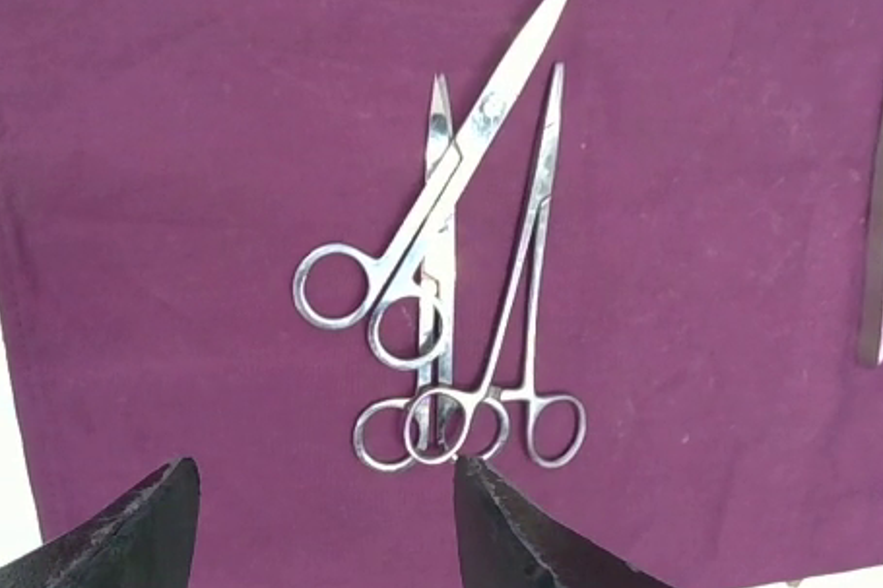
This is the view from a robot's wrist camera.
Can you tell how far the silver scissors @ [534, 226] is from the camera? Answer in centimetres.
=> about 25.7 centimeters
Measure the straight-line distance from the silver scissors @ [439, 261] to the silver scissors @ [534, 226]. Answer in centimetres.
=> about 3.5 centimeters
